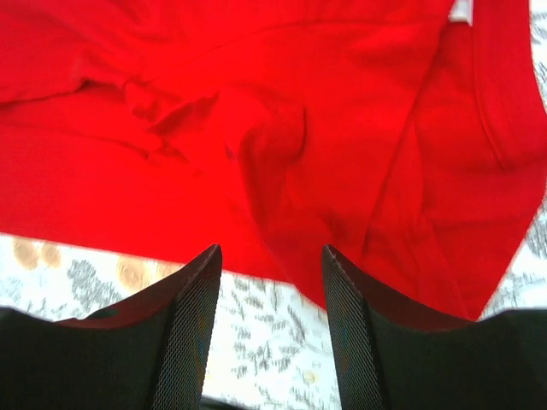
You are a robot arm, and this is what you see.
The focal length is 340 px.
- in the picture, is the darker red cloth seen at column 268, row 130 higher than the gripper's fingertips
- Yes.
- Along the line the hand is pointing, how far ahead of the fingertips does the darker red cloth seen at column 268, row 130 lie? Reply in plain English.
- Depth-wise, along the approach, the darker red cloth seen at column 268, row 130 lies in front of the fingers by 9.5 centimeters.
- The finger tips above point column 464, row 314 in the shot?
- Yes.
